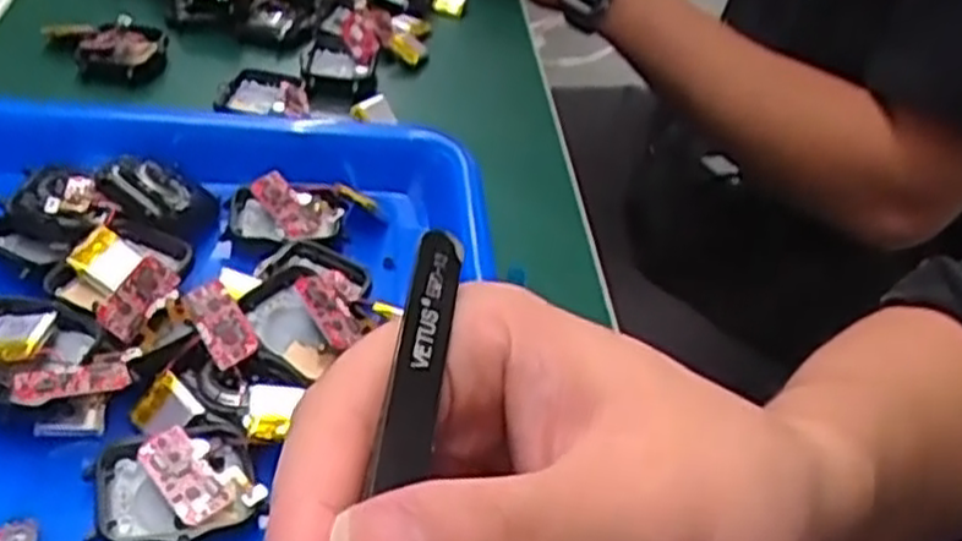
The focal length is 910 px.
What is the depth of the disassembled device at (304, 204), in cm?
36.3
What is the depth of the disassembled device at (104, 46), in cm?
48.0
